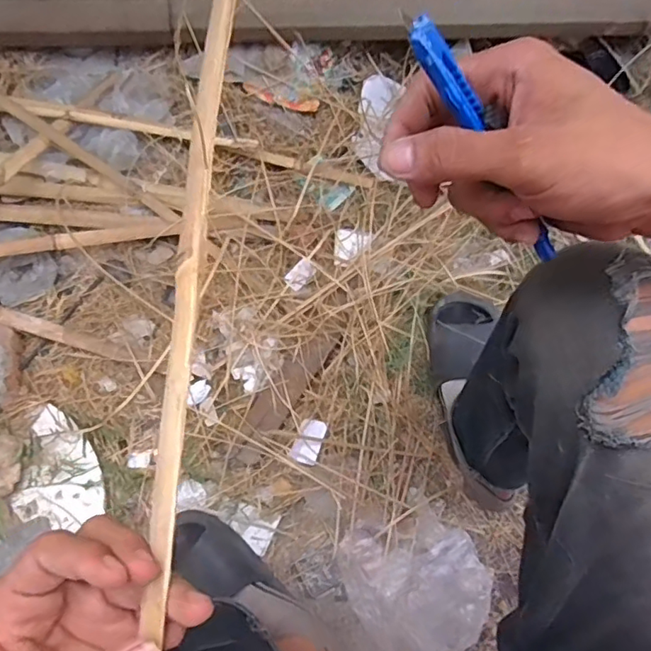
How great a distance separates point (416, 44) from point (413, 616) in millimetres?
694

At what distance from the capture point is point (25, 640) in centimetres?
22.8

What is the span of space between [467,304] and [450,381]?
122mm

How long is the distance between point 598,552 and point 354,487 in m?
0.462

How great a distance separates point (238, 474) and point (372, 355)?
27.1 cm

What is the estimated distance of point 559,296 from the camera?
31.9 centimetres

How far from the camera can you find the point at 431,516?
0.777 meters

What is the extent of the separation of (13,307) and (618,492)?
2.863 ft

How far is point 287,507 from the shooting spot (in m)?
0.782

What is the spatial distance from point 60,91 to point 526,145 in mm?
980

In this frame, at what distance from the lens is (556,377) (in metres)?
0.321

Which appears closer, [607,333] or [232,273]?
[607,333]

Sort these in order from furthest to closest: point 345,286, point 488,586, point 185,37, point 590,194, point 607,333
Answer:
point 185,37
point 345,286
point 488,586
point 607,333
point 590,194

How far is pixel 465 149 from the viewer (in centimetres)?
24.0

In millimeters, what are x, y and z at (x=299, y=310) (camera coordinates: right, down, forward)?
(-40, -18, 872)

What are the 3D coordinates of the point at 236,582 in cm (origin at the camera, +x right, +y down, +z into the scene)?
(-12.1, 35.6, 71.1)

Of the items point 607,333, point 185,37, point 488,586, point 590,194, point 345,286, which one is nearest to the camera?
point 590,194

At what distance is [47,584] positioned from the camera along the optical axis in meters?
0.225

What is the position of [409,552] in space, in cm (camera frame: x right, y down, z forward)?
(12.3, 33.2, 74.6)

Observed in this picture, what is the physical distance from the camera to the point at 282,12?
969 millimetres

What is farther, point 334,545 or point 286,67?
point 286,67

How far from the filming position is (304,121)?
987mm
